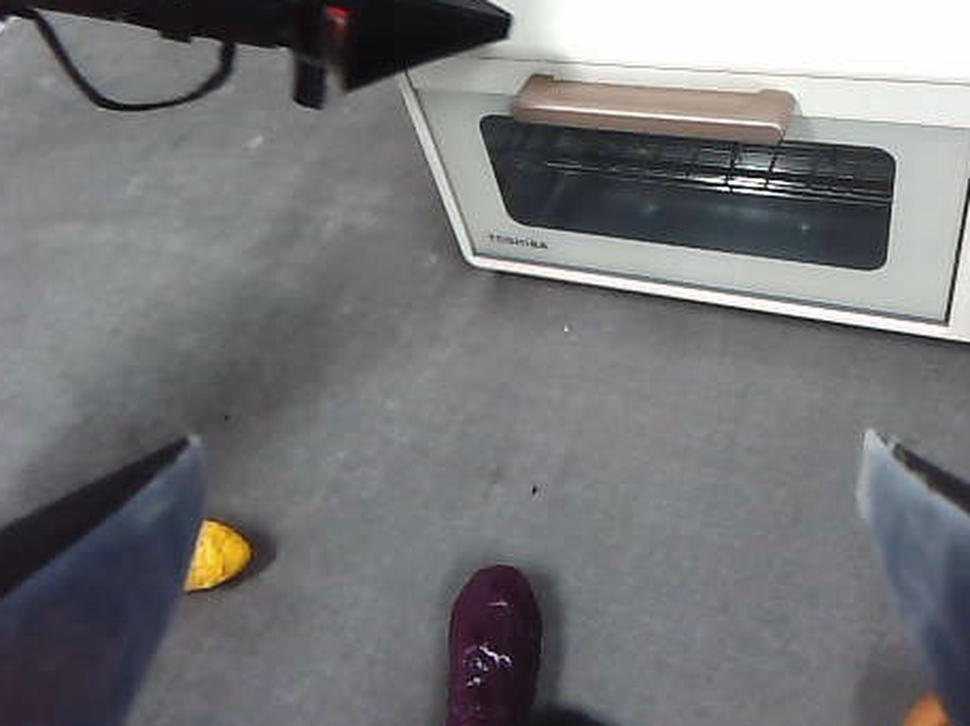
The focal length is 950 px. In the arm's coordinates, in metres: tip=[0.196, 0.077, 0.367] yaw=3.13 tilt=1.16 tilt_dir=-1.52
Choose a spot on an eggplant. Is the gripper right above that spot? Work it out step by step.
Eggplant: pixel (489, 663)
Spot straight below the gripper: below the picture
Error right in the picture ≈ -0.068 m
Error up in the picture ≈ 0.111 m
Picture right, in the arm's axes = (cos(yaw), sin(yaw)) = (cos(3.13), sin(3.13)) = (-1.000, 0.012)
Picture up, in the arm's axes = (-sin(yaw), cos(yaw)) = (-0.012, -1.000)
Move = error right * picture right + error up * picture up = -0.068 * (-1.000, 0.012) + 0.111 * (-0.012, -1.000) = (0.067, -0.112) m
Target = tip + move = (0.196, 0.077) + (0.067, -0.112) = (0.263, -0.035) m
Distance to move = sqrt(0.067^2 + (-0.112)^2) = 0.131 m
Lined up (within 0.02 m)? 0.131 >= 0.02, so no
